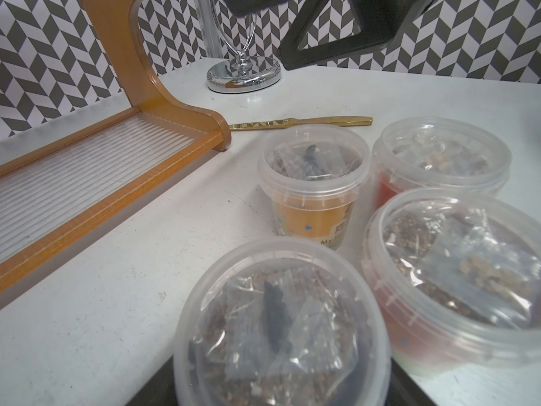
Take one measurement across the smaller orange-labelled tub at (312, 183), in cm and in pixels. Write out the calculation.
Real span ≈ 6.1 cm
Opposite edges: (257, 166), (358, 194)
Span in the image = √((358 - 257)² + (194 - 166)²) = 105 px
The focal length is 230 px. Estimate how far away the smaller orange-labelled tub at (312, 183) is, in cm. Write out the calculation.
Distance = focal length · real span / span in the image = 230 · 6.1 / 105 = 13.4 cm
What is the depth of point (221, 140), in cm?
26.7
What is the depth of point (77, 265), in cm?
17.8
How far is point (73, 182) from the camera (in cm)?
24.7
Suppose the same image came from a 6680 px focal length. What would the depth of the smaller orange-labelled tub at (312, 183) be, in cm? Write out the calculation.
Distance = focal length · real span / span in the image = 6680 · 6.1 / 105 = 388.1 cm
